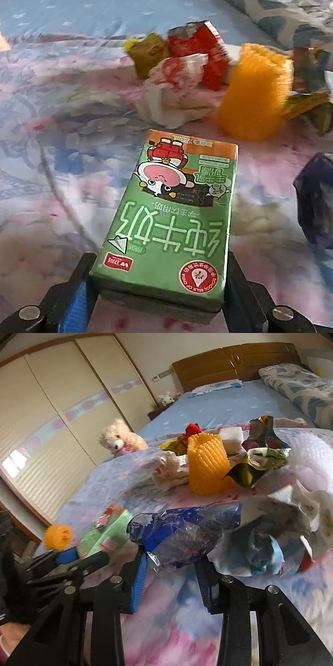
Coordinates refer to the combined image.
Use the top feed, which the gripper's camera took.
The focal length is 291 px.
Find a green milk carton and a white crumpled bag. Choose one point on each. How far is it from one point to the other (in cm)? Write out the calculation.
Green milk carton: pixel (172, 215), depth ≈ 11.5 cm
White crumpled bag: pixel (172, 89), depth ≈ 22.6 cm
Gap in the image plane ≈ 8.9 cm
Depth gap = 22.6 − 11.5 = 11.1 cm
Total distance = √(gap in the image plane² + depth gap²) = √(8.9² + 11.1²) = 14.2 cm
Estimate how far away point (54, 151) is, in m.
0.224
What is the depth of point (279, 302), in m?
0.148
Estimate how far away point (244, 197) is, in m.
0.203
